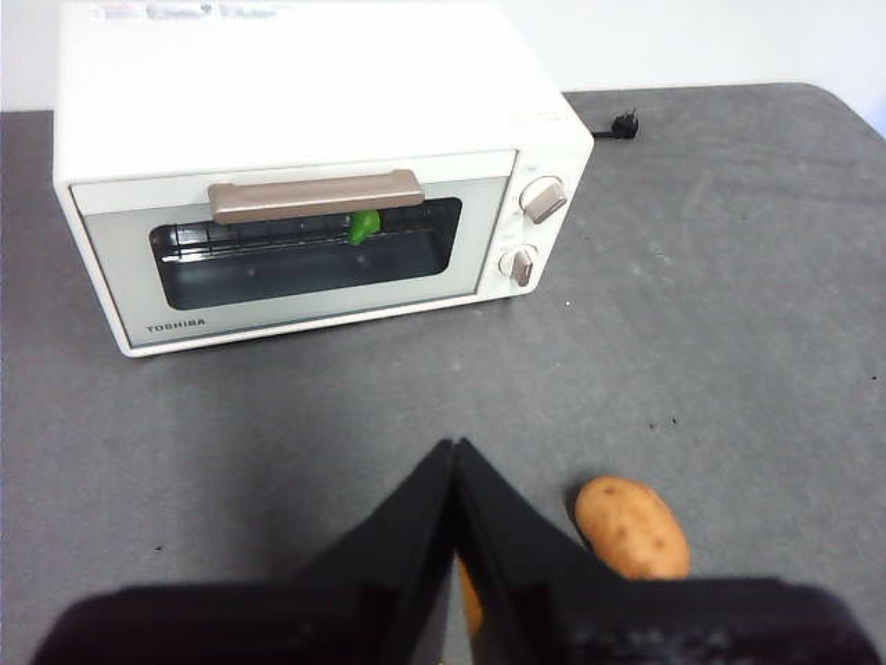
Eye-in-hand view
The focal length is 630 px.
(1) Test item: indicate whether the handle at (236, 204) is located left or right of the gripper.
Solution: I'm going with left.
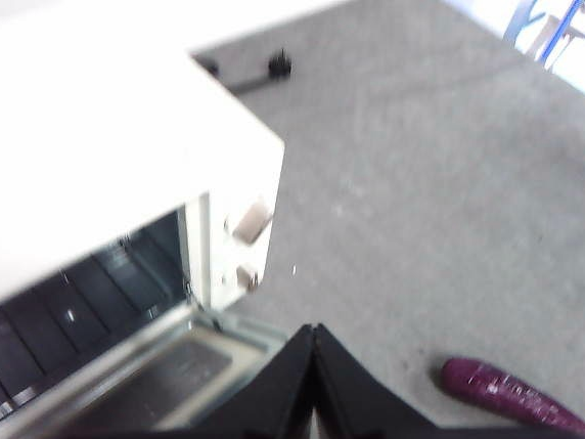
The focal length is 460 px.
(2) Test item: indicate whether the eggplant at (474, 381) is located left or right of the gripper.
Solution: I'm going with right.
